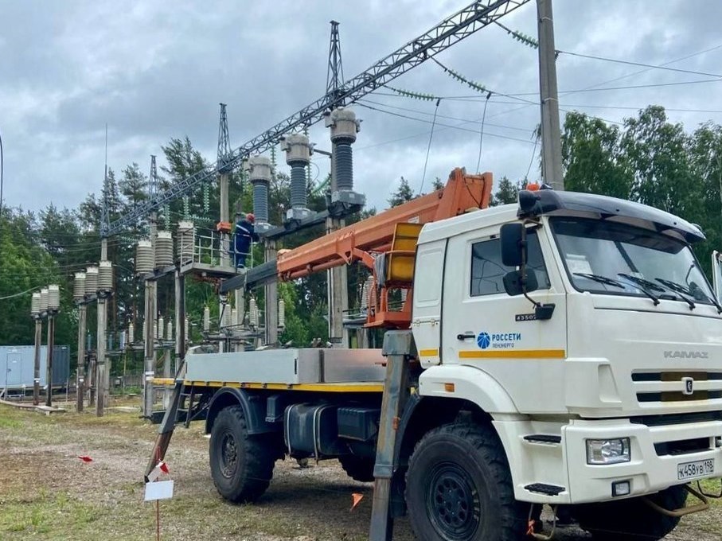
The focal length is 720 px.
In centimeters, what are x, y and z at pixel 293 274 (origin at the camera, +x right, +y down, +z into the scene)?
(-102, 5, 1077)

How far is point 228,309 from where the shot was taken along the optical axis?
20.6 m

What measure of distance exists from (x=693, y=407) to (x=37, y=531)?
6.75m

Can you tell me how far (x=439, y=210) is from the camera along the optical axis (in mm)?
7367

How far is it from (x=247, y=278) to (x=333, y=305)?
3573 mm

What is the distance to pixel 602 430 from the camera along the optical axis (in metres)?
4.84

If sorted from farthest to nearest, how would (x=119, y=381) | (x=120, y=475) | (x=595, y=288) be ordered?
(x=119, y=381) > (x=120, y=475) > (x=595, y=288)

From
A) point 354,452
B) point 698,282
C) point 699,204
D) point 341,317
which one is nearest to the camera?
point 698,282

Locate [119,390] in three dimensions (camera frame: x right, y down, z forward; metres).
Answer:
(-13.98, 6.92, 41.35)

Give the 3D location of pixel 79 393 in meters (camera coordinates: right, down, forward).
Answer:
(-11.07, 4.83, 28.12)

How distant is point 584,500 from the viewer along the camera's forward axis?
15.6 ft

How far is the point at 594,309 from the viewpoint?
503 cm

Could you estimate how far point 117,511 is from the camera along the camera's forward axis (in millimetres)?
8806

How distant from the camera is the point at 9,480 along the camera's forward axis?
450 inches

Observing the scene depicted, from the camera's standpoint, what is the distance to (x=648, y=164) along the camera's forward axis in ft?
109

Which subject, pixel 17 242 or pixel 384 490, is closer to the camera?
pixel 384 490

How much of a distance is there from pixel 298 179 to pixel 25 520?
1096cm

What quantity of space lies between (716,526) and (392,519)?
354 cm

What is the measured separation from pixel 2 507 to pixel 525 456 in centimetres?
730

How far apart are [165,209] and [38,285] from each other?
2441 cm

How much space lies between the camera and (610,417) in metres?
4.99

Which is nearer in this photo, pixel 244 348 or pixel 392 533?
pixel 392 533
